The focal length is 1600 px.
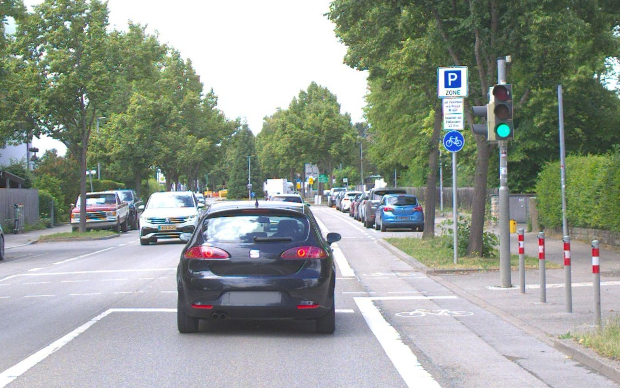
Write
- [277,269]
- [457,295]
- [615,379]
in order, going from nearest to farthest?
[615,379]
[277,269]
[457,295]

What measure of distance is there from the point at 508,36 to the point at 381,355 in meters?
19.0

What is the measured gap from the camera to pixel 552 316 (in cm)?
1983

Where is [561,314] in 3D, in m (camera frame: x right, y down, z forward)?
(3.09, 1.47, 19.71)

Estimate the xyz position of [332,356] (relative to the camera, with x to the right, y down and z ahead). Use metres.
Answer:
(0.22, 1.56, 15.45)

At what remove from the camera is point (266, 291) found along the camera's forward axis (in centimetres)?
1627

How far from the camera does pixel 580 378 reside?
13.3 meters

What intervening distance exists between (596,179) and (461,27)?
8.96 meters

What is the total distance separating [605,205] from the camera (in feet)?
129

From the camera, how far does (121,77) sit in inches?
2458

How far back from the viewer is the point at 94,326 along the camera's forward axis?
1875 centimetres

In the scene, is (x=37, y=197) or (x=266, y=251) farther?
(x=37, y=197)

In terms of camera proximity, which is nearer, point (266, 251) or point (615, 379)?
point (615, 379)

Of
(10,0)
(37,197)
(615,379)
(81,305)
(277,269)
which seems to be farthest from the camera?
(37,197)

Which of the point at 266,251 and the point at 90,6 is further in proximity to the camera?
the point at 90,6

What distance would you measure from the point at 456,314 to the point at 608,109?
4158cm

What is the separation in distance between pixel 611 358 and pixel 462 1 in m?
20.2

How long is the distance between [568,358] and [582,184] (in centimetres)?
2819

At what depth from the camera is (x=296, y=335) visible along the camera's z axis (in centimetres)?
1758

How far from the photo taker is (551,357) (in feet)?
49.9

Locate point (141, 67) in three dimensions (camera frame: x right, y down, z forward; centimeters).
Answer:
(-663, -492, 6273)

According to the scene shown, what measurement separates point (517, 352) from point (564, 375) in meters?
2.09

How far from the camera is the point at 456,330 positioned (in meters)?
18.3
